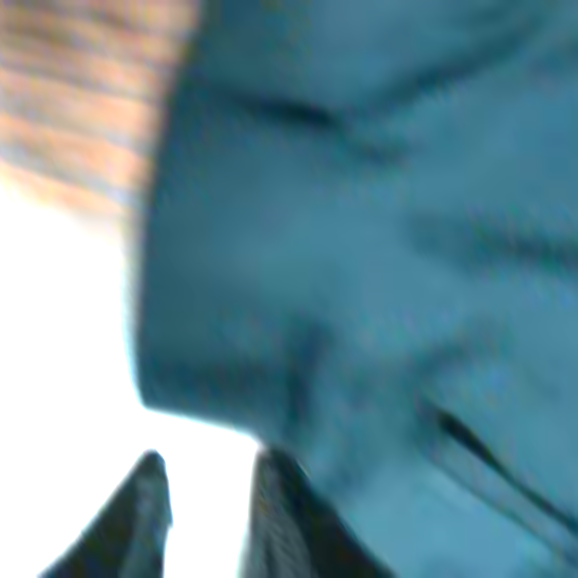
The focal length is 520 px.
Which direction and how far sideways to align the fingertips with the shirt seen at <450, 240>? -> 100 mm right.
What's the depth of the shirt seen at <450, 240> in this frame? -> About 217 mm.
